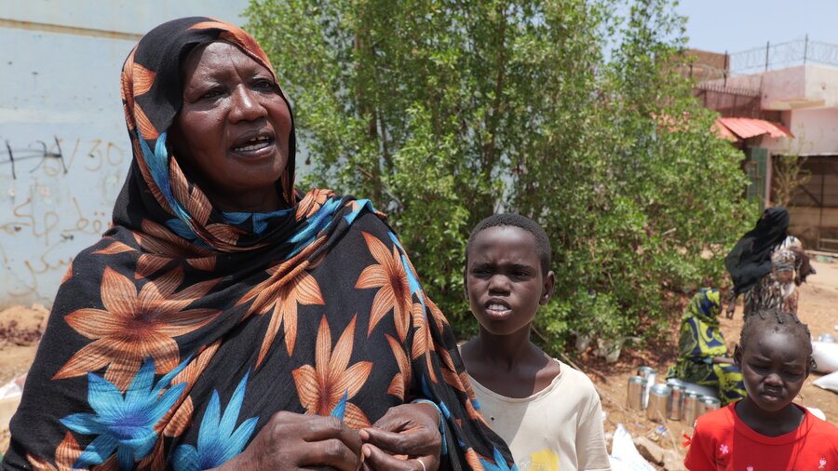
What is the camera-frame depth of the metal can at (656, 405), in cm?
517.6
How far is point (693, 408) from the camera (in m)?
5.059
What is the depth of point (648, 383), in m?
5.648
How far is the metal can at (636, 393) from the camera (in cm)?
540.2
